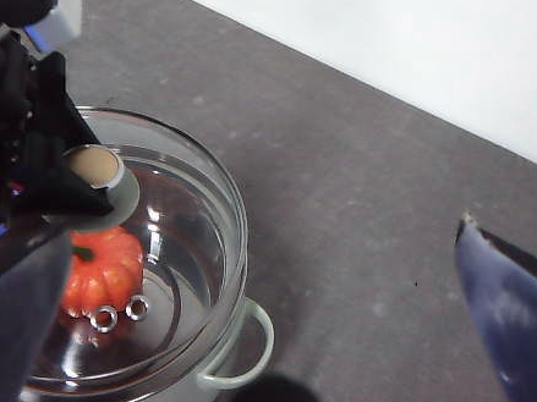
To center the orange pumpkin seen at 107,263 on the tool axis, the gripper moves 12.9 cm to the left and 19.6 cm down.
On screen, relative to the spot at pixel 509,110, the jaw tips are lower.
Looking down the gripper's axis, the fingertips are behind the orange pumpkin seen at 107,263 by 26.8 cm.
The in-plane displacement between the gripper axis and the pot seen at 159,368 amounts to 7.3 cm to the left and 22.4 cm down.
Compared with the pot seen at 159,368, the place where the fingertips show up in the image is higher.
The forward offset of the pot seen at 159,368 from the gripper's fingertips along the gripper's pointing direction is 18.4 cm.
